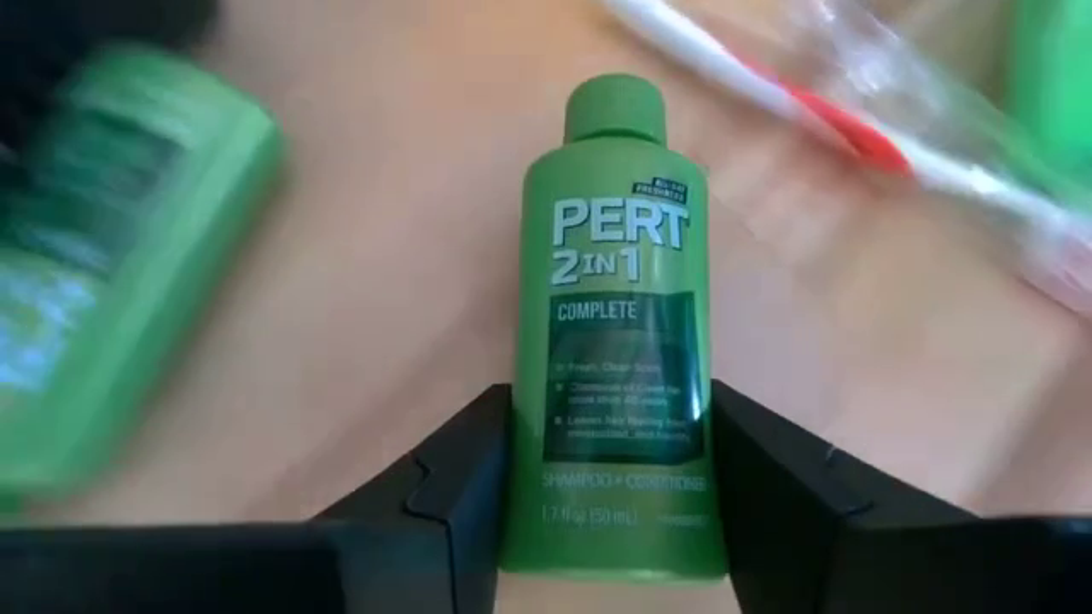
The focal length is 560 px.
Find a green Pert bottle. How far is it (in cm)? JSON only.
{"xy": [616, 324], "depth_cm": 8.9}
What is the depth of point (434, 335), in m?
0.115
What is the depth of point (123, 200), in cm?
9.8
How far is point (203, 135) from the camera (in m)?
0.107
